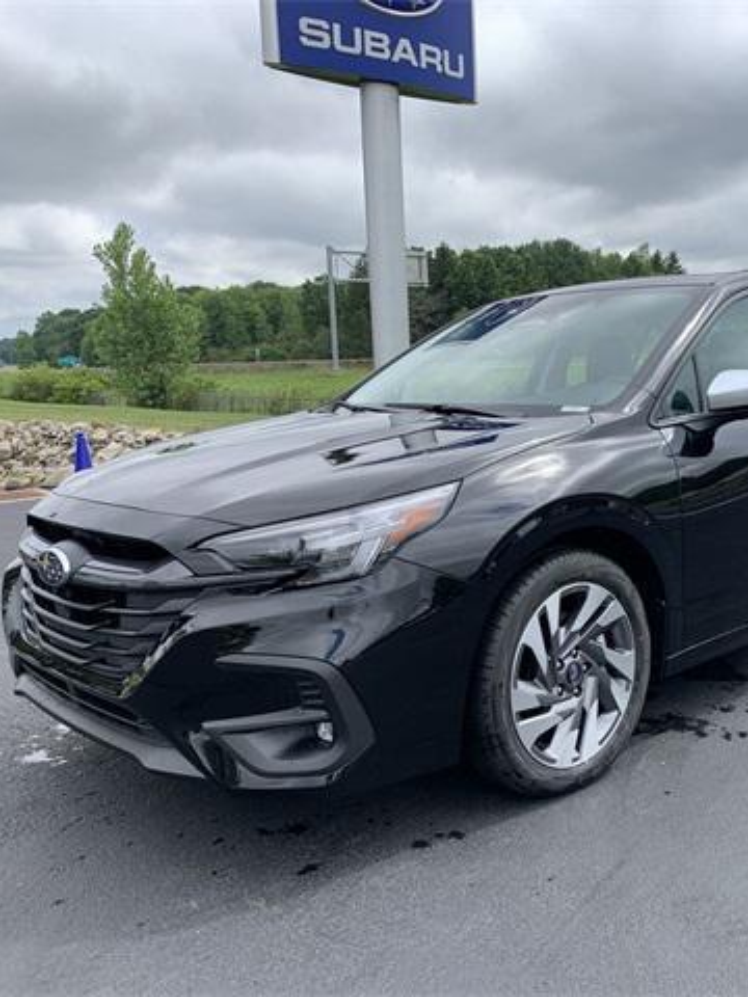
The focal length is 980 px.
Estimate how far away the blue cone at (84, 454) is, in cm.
823.8
